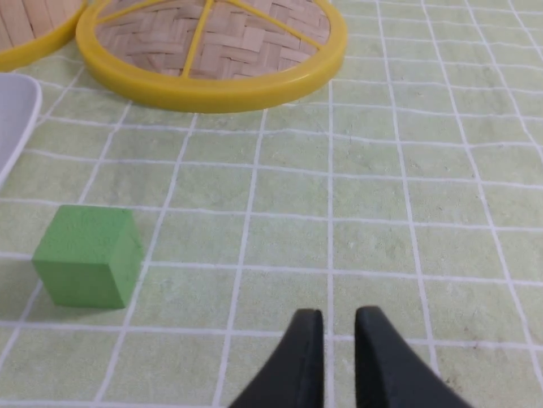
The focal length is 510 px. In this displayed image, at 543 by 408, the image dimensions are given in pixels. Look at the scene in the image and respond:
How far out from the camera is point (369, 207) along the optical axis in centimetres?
31.0

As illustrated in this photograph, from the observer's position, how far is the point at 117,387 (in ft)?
0.747

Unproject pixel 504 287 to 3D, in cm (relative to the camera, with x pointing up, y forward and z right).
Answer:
(-4.5, 26.6, 12.5)

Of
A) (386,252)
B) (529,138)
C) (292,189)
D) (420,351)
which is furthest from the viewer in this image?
(529,138)

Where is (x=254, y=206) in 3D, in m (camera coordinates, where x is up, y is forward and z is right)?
(-0.002, 0.311, -0.010)

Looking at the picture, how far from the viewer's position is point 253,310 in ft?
0.840

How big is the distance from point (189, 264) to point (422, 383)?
0.209m

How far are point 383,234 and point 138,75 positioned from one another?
0.705 ft

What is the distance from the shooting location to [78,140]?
355mm

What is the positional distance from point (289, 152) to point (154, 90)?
4.29 inches

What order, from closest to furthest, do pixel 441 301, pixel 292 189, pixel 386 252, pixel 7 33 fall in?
pixel 441 301 < pixel 386 252 < pixel 292 189 < pixel 7 33

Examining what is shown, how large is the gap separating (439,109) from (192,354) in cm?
26.6

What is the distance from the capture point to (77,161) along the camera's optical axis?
340mm

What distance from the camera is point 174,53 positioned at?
0.396 meters

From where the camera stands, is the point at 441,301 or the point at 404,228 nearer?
the point at 441,301

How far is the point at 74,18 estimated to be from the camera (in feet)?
1.495

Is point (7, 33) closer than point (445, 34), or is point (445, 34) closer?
point (7, 33)

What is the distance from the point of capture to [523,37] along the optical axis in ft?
1.578

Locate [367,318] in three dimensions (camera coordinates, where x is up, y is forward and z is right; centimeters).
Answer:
(-2.4, 10.6, 2.0)

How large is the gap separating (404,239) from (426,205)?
3.5cm

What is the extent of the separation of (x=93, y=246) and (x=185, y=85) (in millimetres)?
172

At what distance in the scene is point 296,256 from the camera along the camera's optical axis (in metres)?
0.282

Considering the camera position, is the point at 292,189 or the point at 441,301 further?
the point at 292,189
